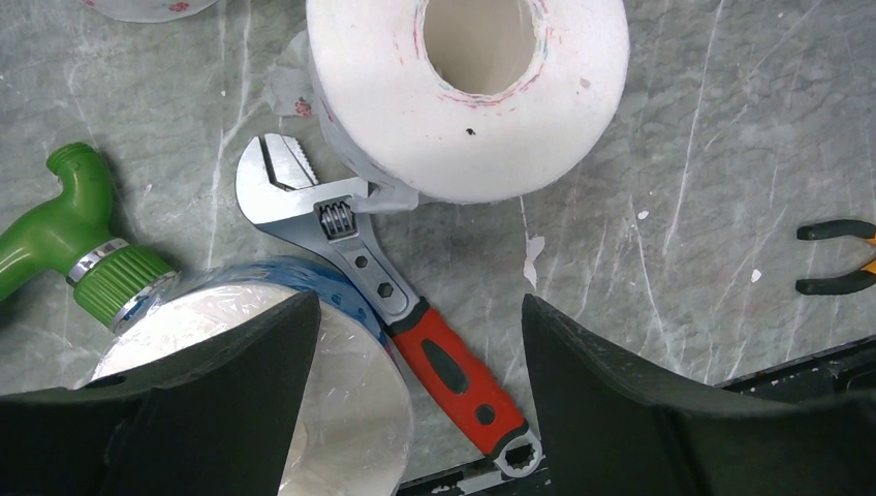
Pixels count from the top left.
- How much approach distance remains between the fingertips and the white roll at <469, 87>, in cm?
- Along the gripper's pointing direction, the white roll at <469, 87> lies ahead of the fingertips by 5.5 cm.
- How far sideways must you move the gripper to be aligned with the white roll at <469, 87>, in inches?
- Taken left-right from the claw, the white roll at <469, 87> is located 0.6 in right.
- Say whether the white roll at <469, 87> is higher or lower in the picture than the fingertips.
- In the picture, the white roll at <469, 87> appears higher than the fingertips.
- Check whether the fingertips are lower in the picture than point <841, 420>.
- No.
